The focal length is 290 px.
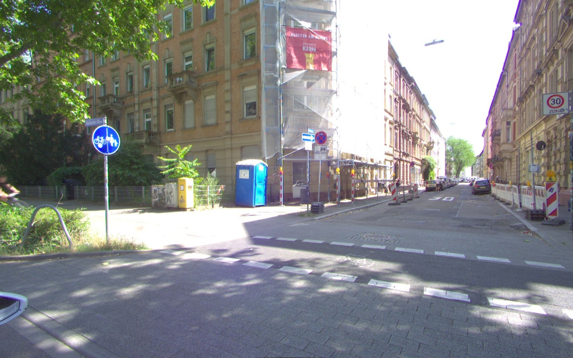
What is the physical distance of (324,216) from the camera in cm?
1214

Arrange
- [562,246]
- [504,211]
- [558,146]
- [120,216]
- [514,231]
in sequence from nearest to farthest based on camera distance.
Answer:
[562,246]
[514,231]
[120,216]
[504,211]
[558,146]

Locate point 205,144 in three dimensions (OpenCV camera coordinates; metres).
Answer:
(-5.79, -2.74, 20.88)

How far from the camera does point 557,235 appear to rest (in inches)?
293

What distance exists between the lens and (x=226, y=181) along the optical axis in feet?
65.3

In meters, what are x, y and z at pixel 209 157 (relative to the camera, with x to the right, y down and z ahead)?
(-5.52, -1.82, 20.98)

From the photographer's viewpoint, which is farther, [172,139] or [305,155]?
[172,139]

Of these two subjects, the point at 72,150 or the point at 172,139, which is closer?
the point at 172,139

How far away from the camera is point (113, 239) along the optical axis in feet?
22.2

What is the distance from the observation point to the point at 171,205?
500 inches

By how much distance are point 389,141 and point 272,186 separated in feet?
67.7

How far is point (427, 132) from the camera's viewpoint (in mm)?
63209

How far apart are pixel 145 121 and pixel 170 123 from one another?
260cm

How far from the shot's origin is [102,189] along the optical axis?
18.2m

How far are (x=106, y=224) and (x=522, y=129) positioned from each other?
112ft

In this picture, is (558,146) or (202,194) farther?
(558,146)

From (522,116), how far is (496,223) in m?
23.9

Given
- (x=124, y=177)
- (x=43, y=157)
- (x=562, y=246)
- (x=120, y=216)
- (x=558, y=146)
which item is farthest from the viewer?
(x=43, y=157)

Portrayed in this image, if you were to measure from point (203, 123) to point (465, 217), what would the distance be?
16890mm

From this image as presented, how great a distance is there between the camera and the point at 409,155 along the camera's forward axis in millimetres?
42019

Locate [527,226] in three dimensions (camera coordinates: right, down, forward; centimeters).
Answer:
(751, 127, 915)

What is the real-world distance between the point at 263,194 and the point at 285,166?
3.62m

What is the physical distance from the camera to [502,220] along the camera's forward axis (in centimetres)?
1123
